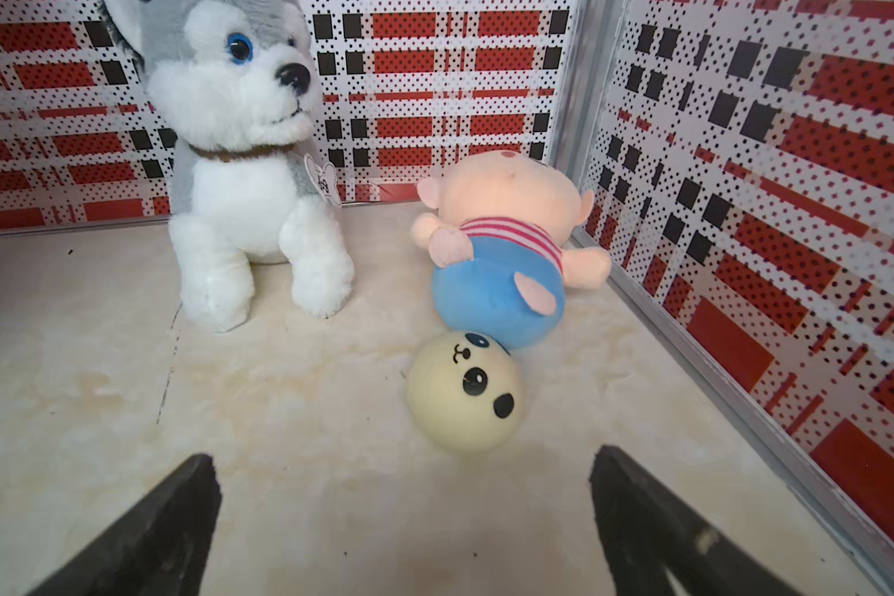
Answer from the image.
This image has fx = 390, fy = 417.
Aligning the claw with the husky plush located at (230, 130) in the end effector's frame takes 0.109 m to the left and 0.048 m up.
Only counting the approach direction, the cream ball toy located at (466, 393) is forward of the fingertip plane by 0.096 m.
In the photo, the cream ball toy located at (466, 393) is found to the right of the gripper.
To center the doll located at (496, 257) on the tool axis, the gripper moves 0.060 m to the right and 0.020 m down.
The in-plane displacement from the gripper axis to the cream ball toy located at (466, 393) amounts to 0.035 m to the right and 0.066 m down.
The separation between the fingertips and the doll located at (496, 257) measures 0.173 m.
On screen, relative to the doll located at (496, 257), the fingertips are lower.
